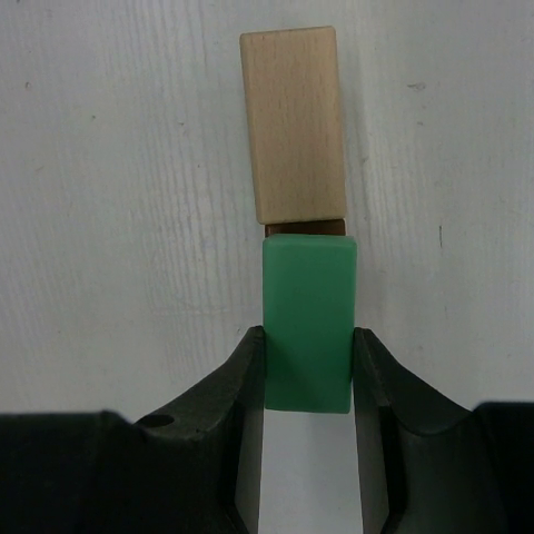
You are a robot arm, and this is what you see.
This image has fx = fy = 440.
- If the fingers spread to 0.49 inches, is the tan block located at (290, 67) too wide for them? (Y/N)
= Y
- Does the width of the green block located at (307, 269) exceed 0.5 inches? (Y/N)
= Y
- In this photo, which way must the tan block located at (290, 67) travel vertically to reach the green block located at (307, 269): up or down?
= down
